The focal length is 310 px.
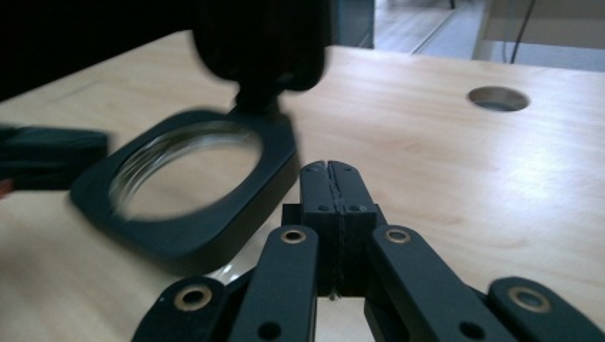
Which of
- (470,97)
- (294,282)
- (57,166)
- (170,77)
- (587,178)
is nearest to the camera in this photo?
(294,282)

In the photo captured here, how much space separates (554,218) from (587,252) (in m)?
0.023

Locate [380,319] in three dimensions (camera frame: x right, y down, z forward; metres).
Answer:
(0.018, 0.034, 0.069)

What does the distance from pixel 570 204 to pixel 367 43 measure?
6.262 ft

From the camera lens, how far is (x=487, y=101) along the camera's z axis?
280 millimetres

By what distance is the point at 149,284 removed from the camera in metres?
0.174

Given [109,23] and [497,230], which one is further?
[109,23]

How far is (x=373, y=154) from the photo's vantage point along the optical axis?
240mm

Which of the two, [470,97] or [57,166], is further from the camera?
[470,97]

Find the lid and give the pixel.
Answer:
(264, 43)

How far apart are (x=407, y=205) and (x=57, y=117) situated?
0.394m

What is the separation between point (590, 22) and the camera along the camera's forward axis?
3.274 ft

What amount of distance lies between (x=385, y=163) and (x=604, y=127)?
0.170 meters

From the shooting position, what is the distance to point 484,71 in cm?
32.4

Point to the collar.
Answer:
(271, 171)

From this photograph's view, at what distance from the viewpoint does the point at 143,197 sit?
0.762 feet

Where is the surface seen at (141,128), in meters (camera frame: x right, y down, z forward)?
(-0.162, -0.042, 0.313)

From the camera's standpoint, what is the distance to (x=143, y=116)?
33.4 centimetres

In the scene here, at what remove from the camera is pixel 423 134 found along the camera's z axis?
0.831ft
